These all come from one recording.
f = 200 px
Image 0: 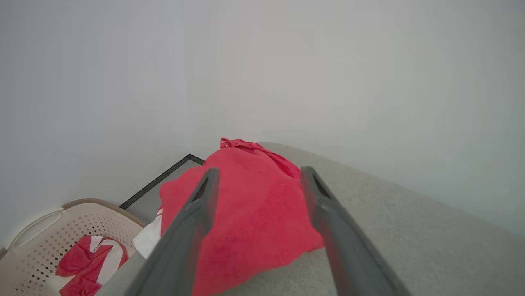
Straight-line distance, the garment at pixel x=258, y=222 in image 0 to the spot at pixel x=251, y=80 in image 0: 431 millimeters.
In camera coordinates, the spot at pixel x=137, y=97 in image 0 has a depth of 527 millimeters.
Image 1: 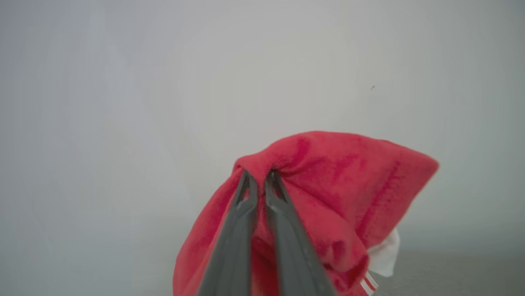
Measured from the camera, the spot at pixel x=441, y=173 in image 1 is 436 millimeters away.
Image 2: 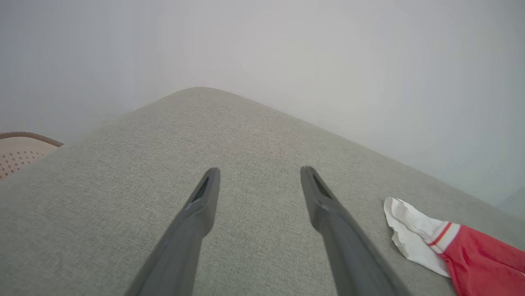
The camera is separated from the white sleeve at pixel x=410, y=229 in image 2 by 260 millimeters.
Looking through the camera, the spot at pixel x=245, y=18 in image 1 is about 401 millimeters away.
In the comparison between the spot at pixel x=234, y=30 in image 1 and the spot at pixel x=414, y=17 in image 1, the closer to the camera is the spot at pixel x=414, y=17 in image 1.
